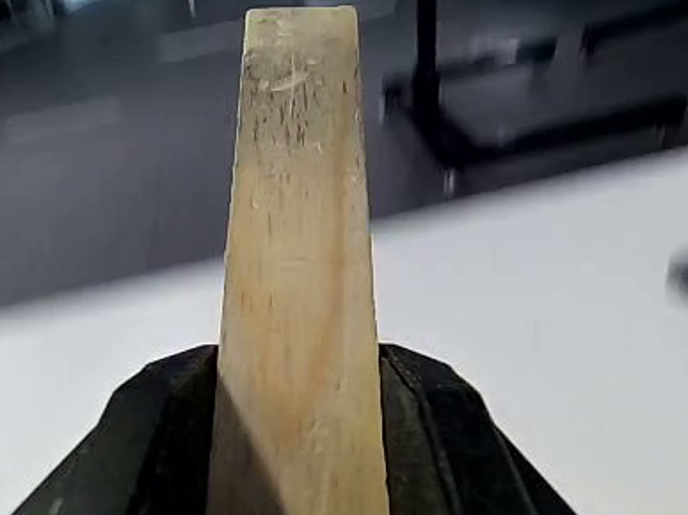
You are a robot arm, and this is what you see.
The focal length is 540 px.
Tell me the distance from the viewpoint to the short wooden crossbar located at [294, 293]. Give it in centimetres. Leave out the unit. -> 9.8
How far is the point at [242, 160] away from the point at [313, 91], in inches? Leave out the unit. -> 1.0
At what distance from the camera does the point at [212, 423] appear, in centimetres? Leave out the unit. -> 8.1
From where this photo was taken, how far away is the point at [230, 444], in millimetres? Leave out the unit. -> 79
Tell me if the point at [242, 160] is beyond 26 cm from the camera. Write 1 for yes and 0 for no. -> 0
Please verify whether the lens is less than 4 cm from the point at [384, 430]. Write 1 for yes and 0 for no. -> 0
